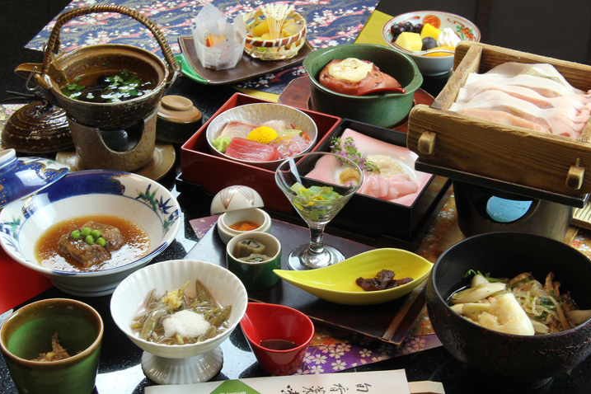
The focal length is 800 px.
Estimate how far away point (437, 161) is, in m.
0.724
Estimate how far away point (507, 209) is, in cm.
76.8
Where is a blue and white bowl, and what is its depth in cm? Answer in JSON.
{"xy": [83, 203], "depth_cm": 82.4}
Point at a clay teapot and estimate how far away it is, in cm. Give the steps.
Location: (102, 67)
Edge pixels: (15, 70), (176, 75)
Span in pixels = √((176 - 15)² + (75 - 70)²) = 161 px
True span ≈ 17.5 cm
Depth = focal length · true span / span in pixels = 800 · 17.5 / 161 = 87.0 cm
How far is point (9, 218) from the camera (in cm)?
76.0
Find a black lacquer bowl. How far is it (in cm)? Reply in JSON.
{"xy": [508, 348], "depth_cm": 61.1}
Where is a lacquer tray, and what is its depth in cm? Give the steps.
Location: (316, 307)
Edge pixels: (201, 238), (412, 324)
Span in pixels = √((412 - 201)² + (324 - 238)²) = 228 px
True span ≈ 21.0 cm
Depth = focal length · true span / span in pixels = 800 · 21.0 / 228 = 73.7 cm
